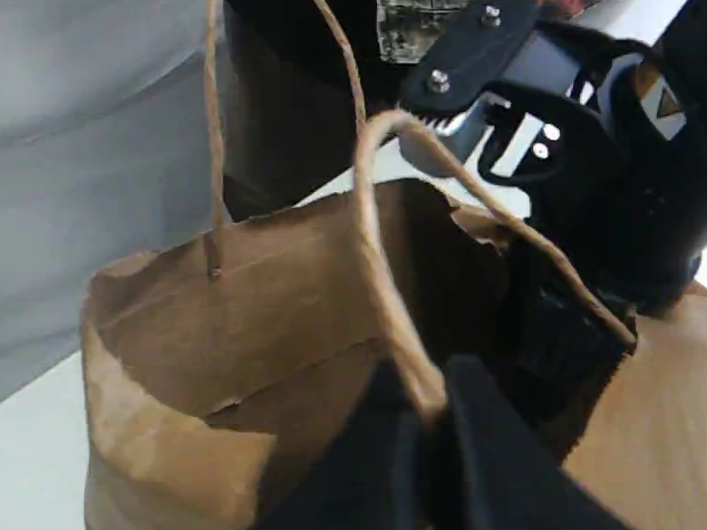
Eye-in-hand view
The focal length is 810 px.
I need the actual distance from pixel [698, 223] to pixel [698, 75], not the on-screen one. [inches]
Somewhere around 2in.
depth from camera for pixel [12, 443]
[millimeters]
562mm, roughly.
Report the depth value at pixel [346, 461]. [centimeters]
Roughly 9cm.
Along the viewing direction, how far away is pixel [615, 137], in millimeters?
Roughly 278mm.
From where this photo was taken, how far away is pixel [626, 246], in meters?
It's roughly 0.29m from the lens.
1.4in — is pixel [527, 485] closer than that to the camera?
no
